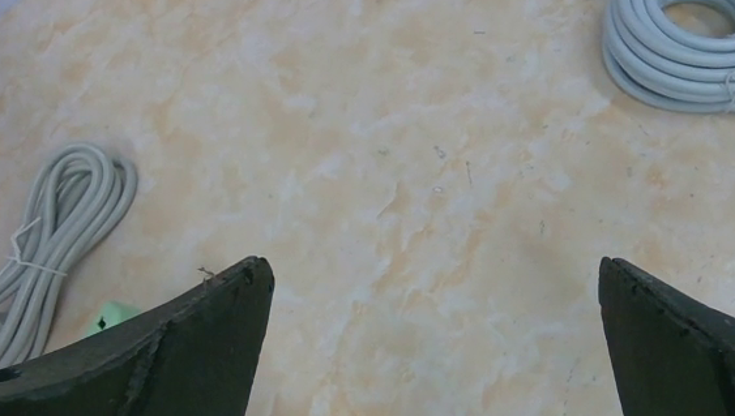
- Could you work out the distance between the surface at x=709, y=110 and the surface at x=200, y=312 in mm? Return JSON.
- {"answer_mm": 310}
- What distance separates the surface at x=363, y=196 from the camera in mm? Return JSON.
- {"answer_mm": 367}
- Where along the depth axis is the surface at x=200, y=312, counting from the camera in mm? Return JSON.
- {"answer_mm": 109}
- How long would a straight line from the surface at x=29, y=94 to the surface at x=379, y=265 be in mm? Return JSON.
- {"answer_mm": 348}
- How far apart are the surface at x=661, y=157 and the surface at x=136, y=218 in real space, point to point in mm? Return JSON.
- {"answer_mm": 353}
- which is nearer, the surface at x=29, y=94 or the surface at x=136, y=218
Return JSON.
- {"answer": "surface at x=136, y=218"}
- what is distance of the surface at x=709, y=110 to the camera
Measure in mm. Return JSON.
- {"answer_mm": 304}
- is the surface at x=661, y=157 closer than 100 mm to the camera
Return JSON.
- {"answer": false}
